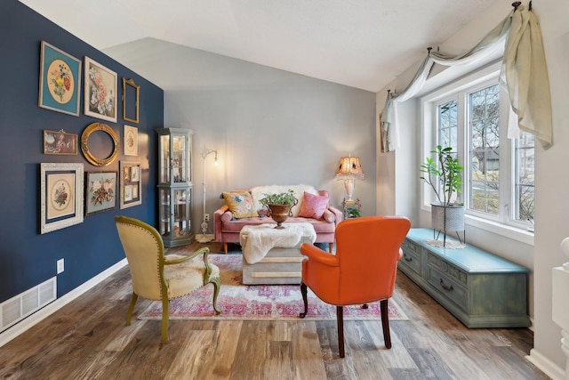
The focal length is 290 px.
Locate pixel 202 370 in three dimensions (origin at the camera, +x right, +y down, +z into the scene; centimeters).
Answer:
(-54, 117, 192)

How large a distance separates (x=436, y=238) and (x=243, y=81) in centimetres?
419

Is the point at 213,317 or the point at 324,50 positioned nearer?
the point at 213,317

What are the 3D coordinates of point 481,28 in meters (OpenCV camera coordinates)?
(1.77, -1.45, 2.65)

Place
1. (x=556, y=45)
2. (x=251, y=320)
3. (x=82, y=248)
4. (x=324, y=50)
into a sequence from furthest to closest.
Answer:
1. (x=324, y=50)
2. (x=82, y=248)
3. (x=251, y=320)
4. (x=556, y=45)

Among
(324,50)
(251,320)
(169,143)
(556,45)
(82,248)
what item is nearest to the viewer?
(556,45)

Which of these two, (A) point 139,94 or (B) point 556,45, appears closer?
(B) point 556,45

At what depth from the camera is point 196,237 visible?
542 centimetres

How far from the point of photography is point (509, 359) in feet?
6.58

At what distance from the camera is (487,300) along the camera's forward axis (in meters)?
2.38

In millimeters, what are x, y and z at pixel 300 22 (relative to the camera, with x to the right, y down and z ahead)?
(188, -2018, 3557)

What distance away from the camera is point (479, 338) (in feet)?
7.38

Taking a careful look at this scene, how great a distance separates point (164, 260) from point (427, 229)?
3.32 m

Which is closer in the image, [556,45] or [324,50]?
[556,45]

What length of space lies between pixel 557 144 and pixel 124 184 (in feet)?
14.6

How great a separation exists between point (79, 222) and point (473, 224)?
4.19 meters

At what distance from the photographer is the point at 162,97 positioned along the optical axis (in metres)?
5.42

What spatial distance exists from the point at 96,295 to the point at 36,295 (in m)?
0.57

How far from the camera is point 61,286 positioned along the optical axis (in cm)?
289

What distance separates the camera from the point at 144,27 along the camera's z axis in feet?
15.8

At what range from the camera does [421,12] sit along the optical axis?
2.78 m

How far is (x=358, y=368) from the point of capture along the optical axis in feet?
6.32

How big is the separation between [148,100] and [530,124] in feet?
16.1
